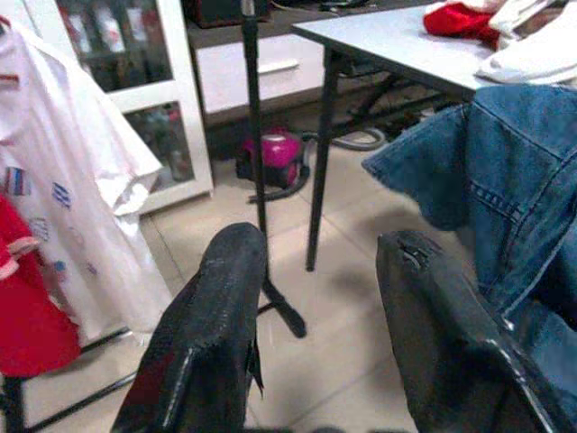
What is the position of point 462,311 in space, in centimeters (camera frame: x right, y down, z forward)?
(2.9, 1.6, 6.3)

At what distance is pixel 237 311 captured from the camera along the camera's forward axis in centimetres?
6.4

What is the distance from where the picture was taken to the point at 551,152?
28.7 centimetres

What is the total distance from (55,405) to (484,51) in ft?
3.73

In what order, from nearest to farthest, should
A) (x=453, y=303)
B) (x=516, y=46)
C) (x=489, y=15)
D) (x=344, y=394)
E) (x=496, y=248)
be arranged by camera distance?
(x=453, y=303) → (x=496, y=248) → (x=516, y=46) → (x=489, y=15) → (x=344, y=394)

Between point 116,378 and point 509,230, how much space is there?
3.036 feet

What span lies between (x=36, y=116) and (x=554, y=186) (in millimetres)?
597

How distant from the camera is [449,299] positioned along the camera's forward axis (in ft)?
0.21

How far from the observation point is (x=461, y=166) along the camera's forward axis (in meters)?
0.37

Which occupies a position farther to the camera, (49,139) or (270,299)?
(270,299)

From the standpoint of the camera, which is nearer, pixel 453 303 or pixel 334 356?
pixel 453 303

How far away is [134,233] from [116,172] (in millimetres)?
119

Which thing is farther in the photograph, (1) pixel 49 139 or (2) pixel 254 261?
(1) pixel 49 139

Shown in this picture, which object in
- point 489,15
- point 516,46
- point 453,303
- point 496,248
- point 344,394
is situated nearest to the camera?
point 453,303

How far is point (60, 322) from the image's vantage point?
2.348ft

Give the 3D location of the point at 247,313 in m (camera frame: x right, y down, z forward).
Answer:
(-0.009, 0.018, 0.071)

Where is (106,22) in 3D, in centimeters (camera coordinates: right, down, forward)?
(-49.5, -51.9, 96.2)

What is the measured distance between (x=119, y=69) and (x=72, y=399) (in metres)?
0.86

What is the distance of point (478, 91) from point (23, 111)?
22.05 inches

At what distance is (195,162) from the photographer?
1.30 metres

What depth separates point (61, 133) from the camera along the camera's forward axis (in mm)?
488

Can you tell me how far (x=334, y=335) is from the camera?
984 millimetres

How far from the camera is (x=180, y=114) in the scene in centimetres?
117.8
